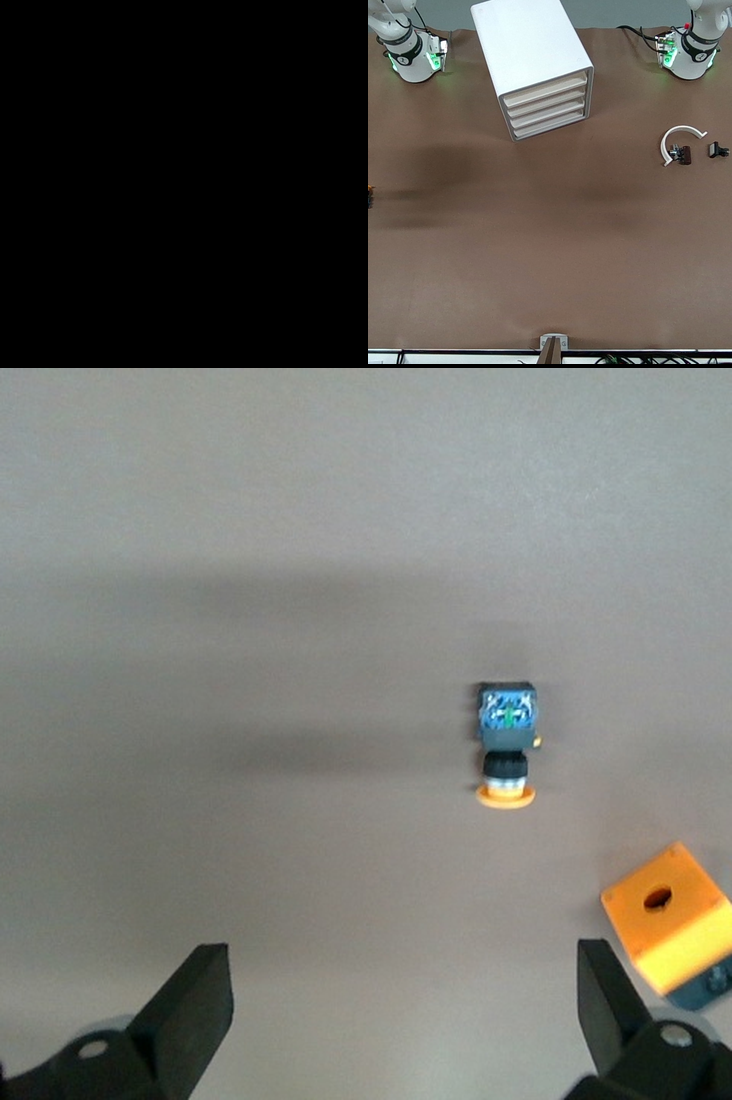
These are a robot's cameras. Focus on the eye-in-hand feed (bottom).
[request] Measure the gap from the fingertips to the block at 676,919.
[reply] Approximately 10.6 inches.
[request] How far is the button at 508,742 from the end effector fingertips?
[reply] Approximately 8.7 inches.
